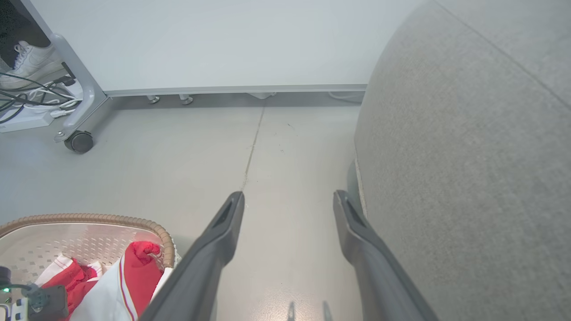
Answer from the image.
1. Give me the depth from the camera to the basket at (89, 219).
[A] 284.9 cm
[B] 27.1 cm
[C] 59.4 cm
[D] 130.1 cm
[B] 27.1 cm
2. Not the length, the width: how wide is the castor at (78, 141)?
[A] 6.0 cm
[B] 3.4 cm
[A] 6.0 cm
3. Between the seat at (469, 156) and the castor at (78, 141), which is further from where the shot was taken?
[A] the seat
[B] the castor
[B] the castor
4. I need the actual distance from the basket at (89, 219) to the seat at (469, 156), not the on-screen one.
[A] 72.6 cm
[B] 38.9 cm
[B] 38.9 cm
